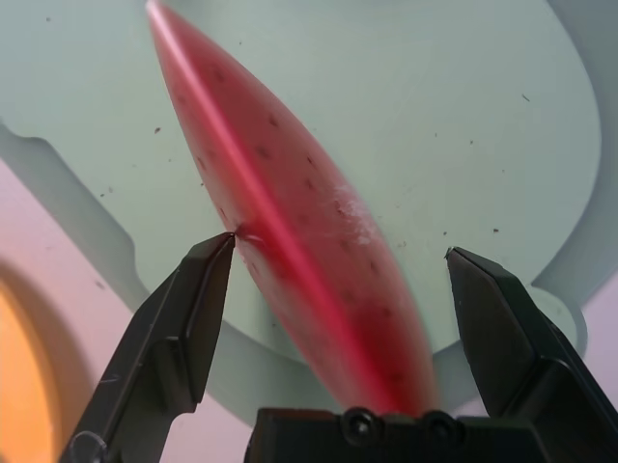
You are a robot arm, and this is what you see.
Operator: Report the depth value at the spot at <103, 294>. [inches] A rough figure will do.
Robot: 6 in
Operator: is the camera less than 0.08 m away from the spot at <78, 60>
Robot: no
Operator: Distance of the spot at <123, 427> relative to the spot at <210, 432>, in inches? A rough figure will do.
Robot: 4 in
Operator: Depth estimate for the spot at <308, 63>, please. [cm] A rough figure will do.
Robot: 14 cm
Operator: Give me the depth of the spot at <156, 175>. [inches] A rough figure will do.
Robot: 6 in
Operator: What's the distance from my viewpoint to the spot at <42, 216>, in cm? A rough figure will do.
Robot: 17 cm
